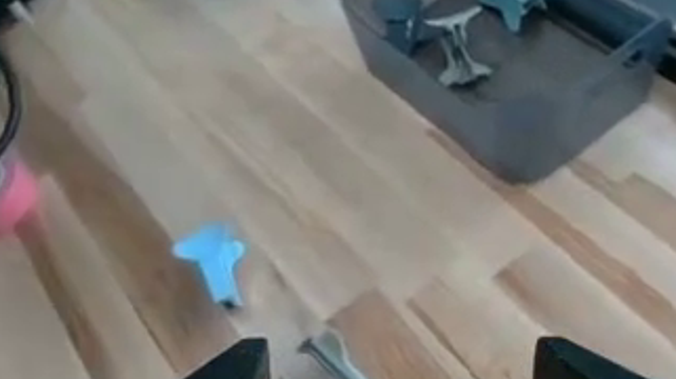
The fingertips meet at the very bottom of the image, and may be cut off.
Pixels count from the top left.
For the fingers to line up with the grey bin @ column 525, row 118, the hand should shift 3.3in right.
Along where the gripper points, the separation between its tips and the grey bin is 10.9in.
